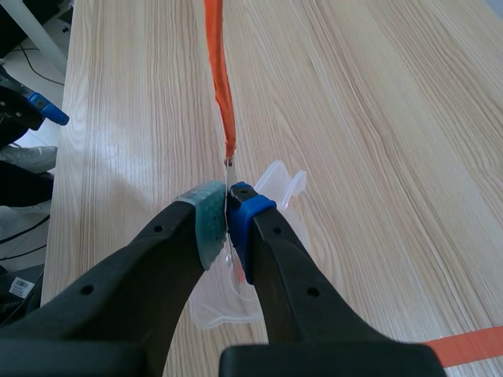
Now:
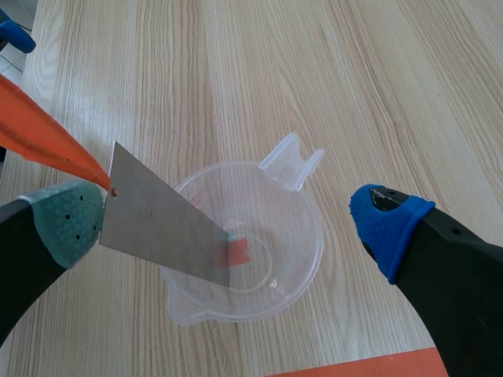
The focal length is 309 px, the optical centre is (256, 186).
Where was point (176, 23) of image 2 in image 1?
[181, 70]
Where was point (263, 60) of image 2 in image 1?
[258, 94]
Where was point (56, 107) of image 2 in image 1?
[88, 158]
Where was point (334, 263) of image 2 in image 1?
[333, 271]
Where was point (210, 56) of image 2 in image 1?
[212, 96]
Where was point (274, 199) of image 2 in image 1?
hidden
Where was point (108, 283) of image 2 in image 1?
hidden
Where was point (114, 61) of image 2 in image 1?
[131, 112]
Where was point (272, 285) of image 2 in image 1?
hidden
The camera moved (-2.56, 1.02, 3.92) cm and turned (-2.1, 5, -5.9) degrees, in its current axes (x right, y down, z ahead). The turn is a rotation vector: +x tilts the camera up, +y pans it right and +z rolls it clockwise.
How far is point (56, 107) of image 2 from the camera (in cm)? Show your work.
In image 1: (88, 158)
Lens distortion: small
Corrected for the turn = (88, 158) rotated by (2.1, -5, 5.9) degrees = (55, 125)
Disparity in y = 125 − 107 = 18 px
Pixels from centre = 125 − 186 = -61 px
Depth = (focal length × move down − pixels from centre × move ahead) / disparity = (309 × 1.02 − (-61) × 3.92) / 18 = (315.18 − (-239.12)) / 18 = 554.3 / 18 = 30.8 cm
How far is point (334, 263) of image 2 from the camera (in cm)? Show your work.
In image 1: (333, 271)
Lens distortion: small
Corrected for the turn = (333, 271) rotated by (2.1, -5, 5.9) degrees = (296, 264)
Disparity in x = 296 − 334 = -38 px
Pixels from centre = 296 − 256 = 40 px
Depth = (focal length × move right − pixels from centre × move ahead) / disparity = (309 × (-2.56) − 40 × 3.92) / (-38) = (-791.04 − 156.8) / (-38) = -947.84 / (-38) = 24.9 cm
